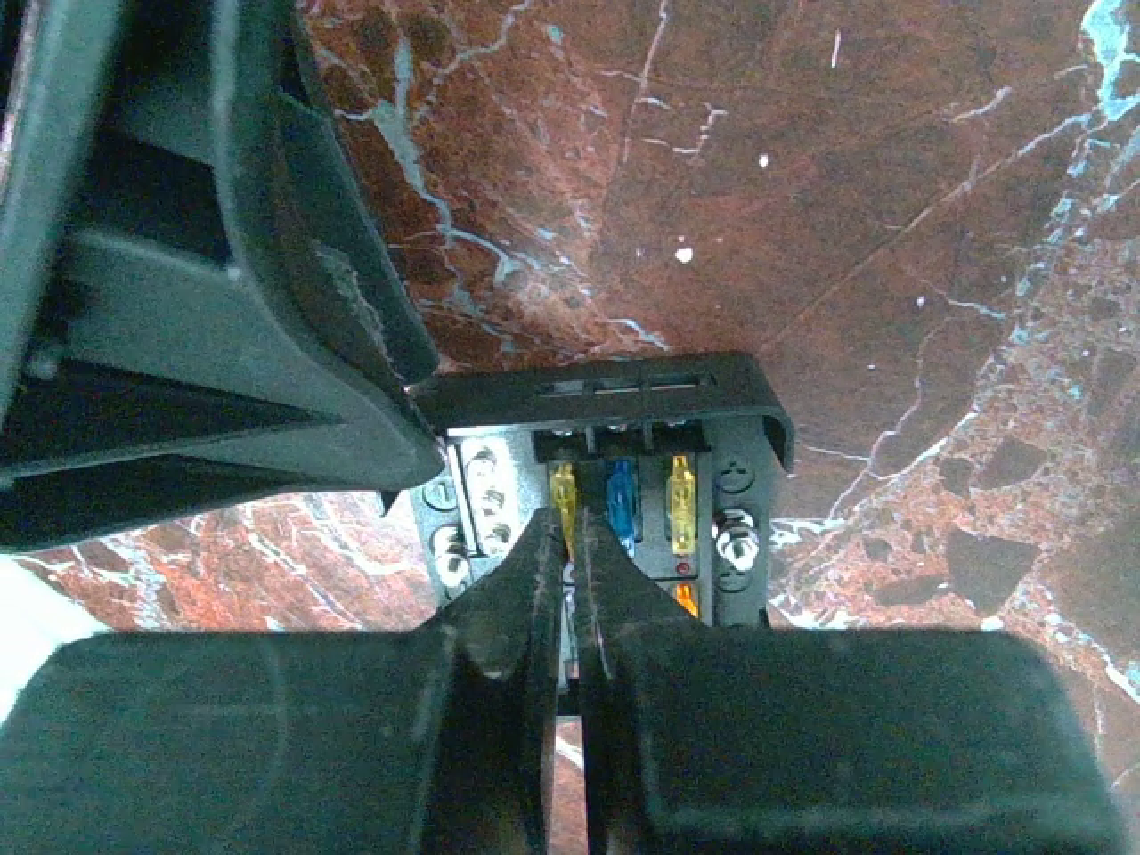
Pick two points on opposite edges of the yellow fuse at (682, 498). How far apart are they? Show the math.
Real span ≈ 2.2 cm
Edge pixels: (682, 455), (682, 554)
Span in pixels = 554 - 455 = 99 px
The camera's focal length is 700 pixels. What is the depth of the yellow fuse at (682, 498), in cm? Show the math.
Depth = focal length · real span / span in pixels = 700 · 2.2 / 99 = 15.6 cm
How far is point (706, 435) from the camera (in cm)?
15.0
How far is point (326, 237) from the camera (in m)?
0.119
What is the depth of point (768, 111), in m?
0.140
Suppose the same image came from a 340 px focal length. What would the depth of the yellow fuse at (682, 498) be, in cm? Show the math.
Depth = focal length · real span / span in pixels = 340 · 2.2 / 99 = 7.6 cm
